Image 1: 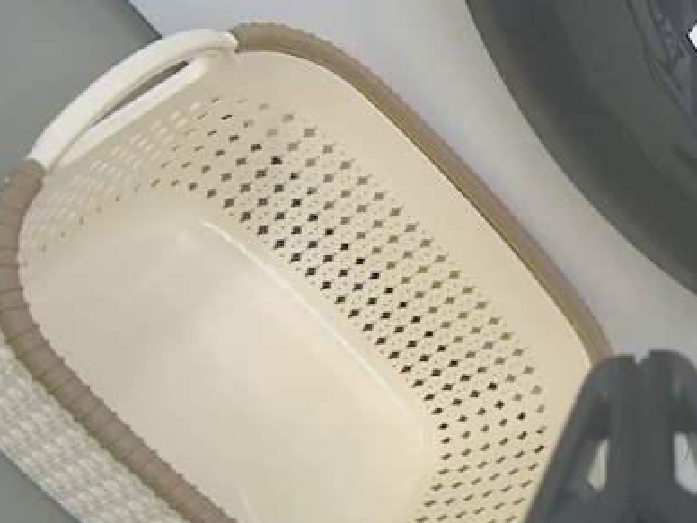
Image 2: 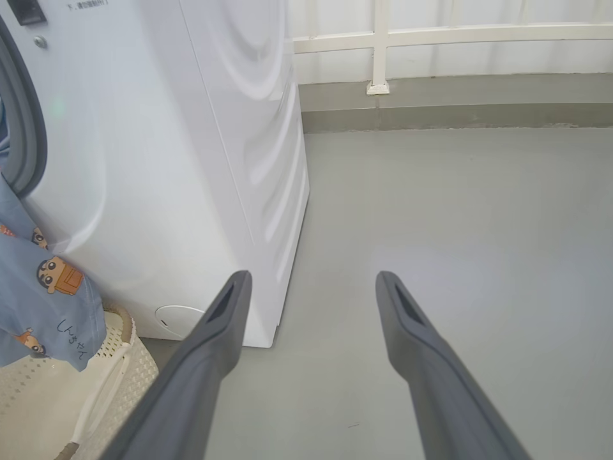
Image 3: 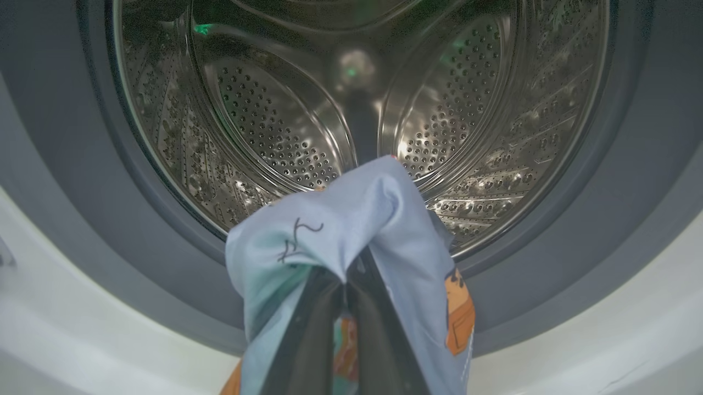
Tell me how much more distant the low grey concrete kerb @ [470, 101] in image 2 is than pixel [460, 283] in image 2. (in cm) 36.3
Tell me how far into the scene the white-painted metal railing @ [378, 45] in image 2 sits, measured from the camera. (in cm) 86.1
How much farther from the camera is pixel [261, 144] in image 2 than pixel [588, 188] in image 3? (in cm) 22.7
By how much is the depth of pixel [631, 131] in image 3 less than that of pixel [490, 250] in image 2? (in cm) 41.5
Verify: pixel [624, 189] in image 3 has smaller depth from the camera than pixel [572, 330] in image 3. Yes.
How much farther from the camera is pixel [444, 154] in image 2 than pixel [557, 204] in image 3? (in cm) 63.5
